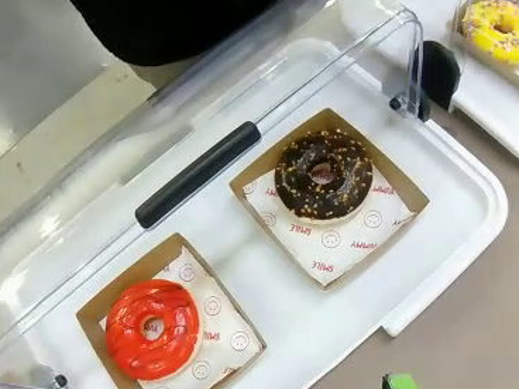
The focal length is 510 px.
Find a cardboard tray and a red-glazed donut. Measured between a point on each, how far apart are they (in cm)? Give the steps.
Cardboard tray: pixel (327, 120), depth ≈ 48.0 cm
Red-glazed donut: pixel (143, 357), depth ≈ 45.1 cm
Offset in the image plane ≈ 28.4 cm
Depth offset = 48.0 - 45.1 = 2.9 cm
Total distance = √(offset in the image plane² + depth offset²) = √(28.4² + 2.9²) = 28.5 cm
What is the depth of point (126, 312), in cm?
46.6
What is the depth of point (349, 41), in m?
0.335
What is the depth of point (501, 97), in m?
0.455
